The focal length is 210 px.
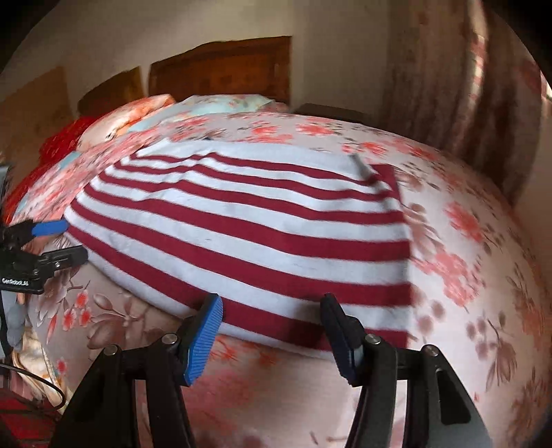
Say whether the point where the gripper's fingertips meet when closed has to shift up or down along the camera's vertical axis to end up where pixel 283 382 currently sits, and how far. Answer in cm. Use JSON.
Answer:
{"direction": "down", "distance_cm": 4.5}

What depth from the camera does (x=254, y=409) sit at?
0.091 m

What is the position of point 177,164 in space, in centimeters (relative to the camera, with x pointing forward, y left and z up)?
(23.6, 11.9, 9.6)

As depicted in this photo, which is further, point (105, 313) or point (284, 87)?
point (284, 87)

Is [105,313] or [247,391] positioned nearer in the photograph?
[247,391]

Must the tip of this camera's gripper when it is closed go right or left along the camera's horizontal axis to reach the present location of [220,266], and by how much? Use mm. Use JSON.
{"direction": "left", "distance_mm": 37}

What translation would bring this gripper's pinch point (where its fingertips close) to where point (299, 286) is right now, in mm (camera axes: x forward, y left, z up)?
(4, -17, 7)

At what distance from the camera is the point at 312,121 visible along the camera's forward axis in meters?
0.408

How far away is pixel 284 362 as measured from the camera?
0.111 m

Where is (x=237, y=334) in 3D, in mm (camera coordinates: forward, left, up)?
(121, 21, -58)

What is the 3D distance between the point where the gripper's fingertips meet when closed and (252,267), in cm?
2.6

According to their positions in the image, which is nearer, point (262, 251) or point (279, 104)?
point (262, 251)

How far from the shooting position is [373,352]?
0.063 metres

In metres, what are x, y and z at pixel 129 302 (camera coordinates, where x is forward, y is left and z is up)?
(0.137, 0.113, -0.049)

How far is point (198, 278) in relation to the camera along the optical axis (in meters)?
0.138

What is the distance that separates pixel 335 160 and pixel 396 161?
13.4 cm

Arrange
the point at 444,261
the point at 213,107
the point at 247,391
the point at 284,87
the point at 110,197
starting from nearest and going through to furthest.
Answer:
the point at 247,391
the point at 444,261
the point at 110,197
the point at 213,107
the point at 284,87

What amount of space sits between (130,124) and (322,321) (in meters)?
1.433

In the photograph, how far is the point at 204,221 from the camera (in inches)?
6.48

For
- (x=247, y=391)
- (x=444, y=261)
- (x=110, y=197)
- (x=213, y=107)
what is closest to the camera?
(x=247, y=391)

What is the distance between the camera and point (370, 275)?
130mm

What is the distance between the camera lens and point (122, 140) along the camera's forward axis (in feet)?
1.414

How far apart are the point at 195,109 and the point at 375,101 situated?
1.336 meters

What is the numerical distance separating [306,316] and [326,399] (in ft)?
0.175

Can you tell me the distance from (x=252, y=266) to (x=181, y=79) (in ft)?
7.197

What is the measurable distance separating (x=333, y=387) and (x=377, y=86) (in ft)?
6.008

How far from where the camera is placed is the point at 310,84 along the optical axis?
4.445 ft
